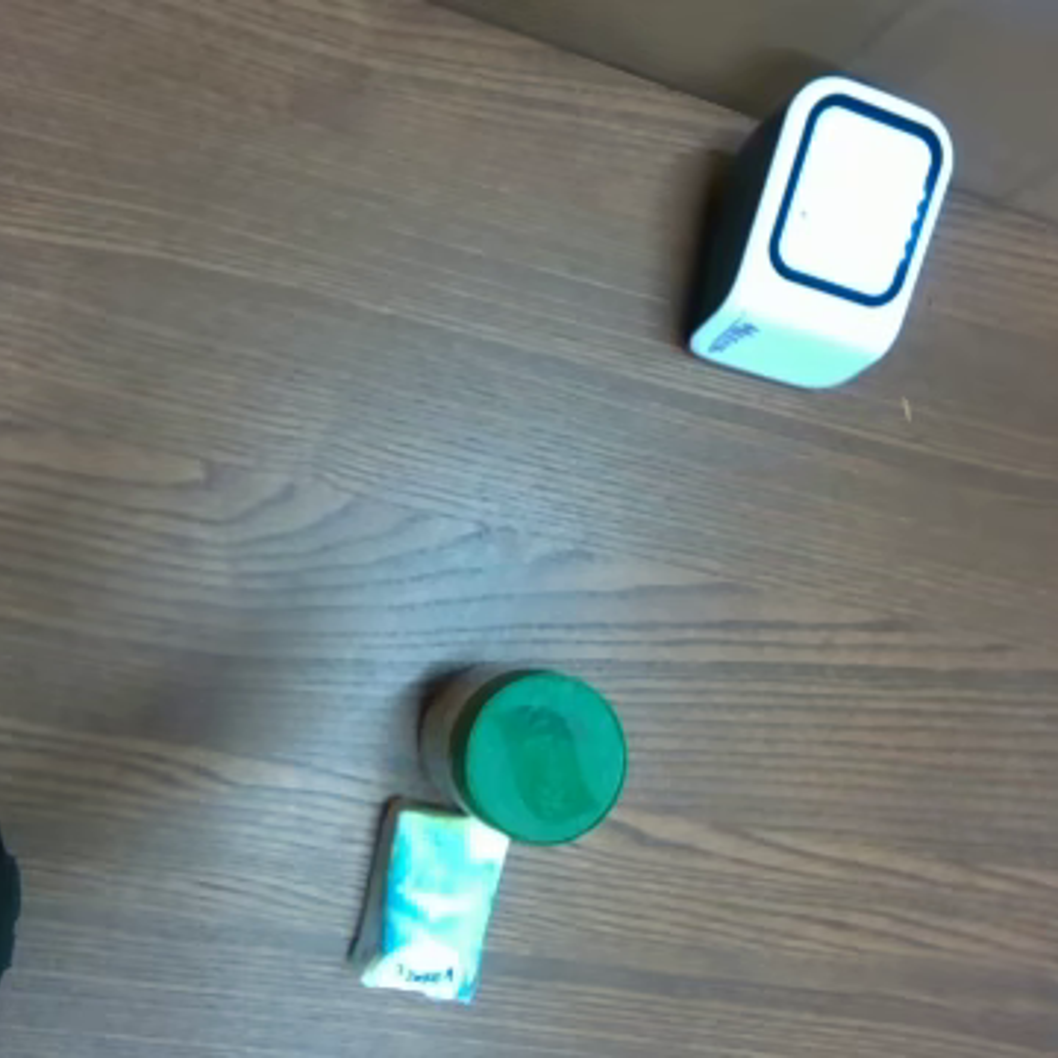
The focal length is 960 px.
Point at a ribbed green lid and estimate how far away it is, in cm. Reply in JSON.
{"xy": [536, 747], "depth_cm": 36.7}
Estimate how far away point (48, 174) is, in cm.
42.5
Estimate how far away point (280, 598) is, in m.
0.431
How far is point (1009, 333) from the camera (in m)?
0.557
